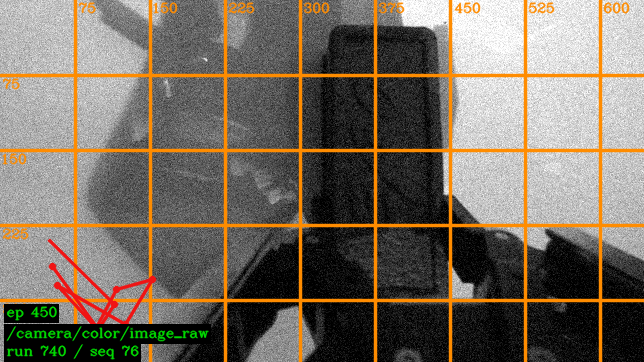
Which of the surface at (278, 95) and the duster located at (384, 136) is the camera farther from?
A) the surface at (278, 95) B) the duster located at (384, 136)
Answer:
A
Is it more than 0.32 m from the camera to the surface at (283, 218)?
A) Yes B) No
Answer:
B
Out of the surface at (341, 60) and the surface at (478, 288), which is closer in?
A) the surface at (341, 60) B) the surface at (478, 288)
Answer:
B
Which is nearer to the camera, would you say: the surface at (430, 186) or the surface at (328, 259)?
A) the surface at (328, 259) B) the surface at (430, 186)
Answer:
A
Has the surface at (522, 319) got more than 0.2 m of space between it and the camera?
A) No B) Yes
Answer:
A
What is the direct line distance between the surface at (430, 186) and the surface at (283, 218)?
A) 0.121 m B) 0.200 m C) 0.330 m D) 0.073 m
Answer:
D
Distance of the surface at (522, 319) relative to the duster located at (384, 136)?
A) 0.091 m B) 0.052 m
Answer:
A
